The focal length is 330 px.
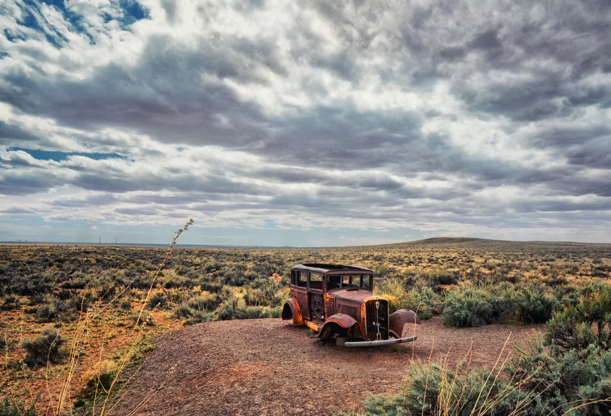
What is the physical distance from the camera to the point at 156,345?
993 centimetres

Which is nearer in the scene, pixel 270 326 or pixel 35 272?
pixel 270 326

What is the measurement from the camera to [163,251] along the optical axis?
2200 inches

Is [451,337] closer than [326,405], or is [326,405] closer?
[326,405]

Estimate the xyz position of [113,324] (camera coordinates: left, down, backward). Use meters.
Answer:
(7.60, 4.62, -12.95)

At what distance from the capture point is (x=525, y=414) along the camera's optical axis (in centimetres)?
366

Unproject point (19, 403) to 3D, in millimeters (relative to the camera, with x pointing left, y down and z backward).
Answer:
(4743, 3255, -5422)

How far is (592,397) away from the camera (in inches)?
139

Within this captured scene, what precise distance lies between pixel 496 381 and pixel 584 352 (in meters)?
1.24

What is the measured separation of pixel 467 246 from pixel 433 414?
79568 mm

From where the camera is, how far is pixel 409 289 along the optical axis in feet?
52.2

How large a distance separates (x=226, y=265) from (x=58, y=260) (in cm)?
1480

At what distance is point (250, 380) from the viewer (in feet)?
20.4

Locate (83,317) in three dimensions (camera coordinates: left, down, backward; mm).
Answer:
(9223, 4547, -13539)

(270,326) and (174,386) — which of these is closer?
(174,386)

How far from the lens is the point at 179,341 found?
9750 millimetres

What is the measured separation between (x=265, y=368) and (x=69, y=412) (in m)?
3.94

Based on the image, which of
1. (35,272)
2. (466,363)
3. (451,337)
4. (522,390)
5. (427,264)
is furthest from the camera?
(427,264)

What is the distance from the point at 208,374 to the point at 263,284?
13.4 m

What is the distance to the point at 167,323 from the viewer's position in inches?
523

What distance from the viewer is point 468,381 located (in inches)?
161

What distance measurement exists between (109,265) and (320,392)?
27637mm

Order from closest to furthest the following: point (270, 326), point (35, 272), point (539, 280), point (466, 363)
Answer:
point (466, 363), point (270, 326), point (539, 280), point (35, 272)
